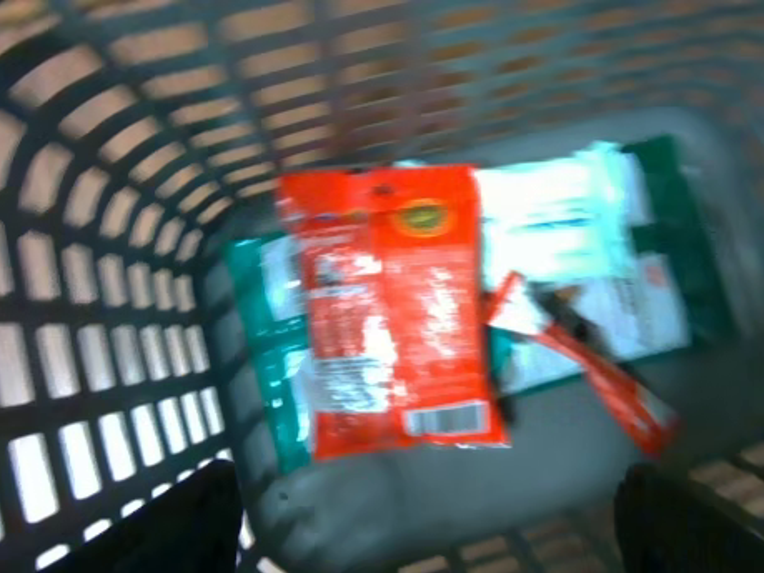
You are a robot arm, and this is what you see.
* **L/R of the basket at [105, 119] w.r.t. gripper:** Left
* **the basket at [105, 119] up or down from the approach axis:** Up
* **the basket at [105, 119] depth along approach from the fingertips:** 13.9 cm
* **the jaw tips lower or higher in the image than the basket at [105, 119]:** Lower
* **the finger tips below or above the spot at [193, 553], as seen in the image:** Above
